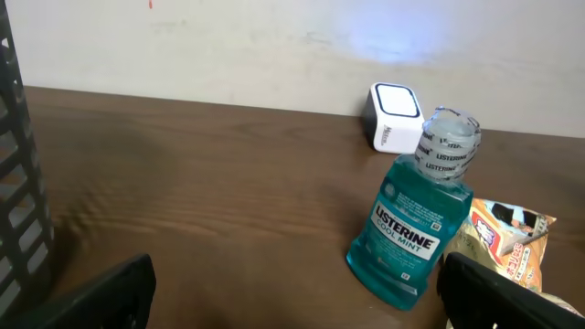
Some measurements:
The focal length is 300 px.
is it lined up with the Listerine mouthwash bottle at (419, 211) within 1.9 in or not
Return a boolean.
false

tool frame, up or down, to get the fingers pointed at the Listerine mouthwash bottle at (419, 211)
It's down in the gripper's frame.

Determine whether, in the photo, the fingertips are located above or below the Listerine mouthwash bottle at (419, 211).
In the photo, the fingertips are below the Listerine mouthwash bottle at (419, 211).

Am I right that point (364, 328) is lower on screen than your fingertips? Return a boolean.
True.

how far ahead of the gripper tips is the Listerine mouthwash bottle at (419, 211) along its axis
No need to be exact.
I'd say 0.11 m.

